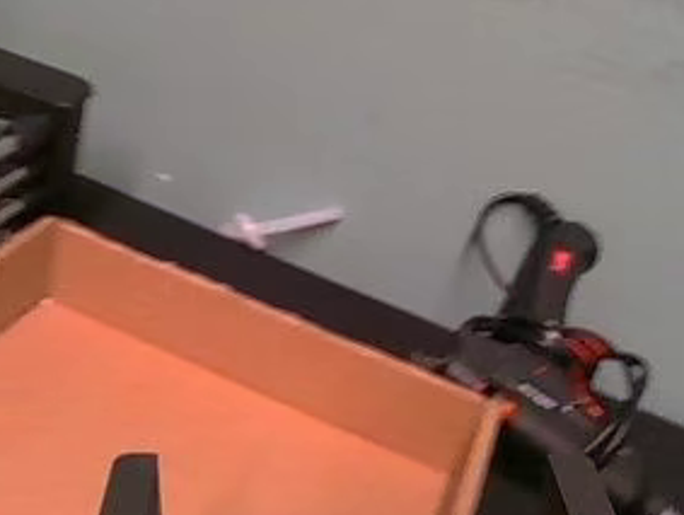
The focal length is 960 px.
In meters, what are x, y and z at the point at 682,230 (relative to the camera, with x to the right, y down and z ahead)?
(0.151, -0.012, 0.426)

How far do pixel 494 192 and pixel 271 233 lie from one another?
0.118 metres

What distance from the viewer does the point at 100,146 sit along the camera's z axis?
520 millimetres

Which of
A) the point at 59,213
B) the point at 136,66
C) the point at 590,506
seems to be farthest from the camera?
the point at 136,66

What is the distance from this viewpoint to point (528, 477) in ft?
1.281

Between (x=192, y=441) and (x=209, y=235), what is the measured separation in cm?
15.6

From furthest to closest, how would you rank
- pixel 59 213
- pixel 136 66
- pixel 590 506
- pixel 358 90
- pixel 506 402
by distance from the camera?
pixel 136 66, pixel 358 90, pixel 59 213, pixel 506 402, pixel 590 506

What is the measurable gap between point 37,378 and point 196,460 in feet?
0.238

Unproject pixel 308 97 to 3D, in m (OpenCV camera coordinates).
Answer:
(-0.017, -0.078, 0.463)

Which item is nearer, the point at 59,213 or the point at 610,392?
the point at 59,213

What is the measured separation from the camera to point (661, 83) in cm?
40.3

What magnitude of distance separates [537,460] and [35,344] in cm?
20.7

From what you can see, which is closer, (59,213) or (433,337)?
(59,213)

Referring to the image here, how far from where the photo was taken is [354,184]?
0.474 m

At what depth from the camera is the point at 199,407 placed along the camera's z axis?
382mm

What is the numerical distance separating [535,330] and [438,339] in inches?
3.16

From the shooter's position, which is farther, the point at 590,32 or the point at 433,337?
the point at 433,337

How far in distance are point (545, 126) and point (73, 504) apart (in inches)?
9.96

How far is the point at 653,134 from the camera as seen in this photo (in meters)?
0.413

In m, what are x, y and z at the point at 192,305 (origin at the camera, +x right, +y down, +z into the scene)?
(-0.062, 0.020, 0.394)

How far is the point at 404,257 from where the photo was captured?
1.578ft

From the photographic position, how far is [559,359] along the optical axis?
39.3 centimetres

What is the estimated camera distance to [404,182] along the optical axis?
46.4 centimetres
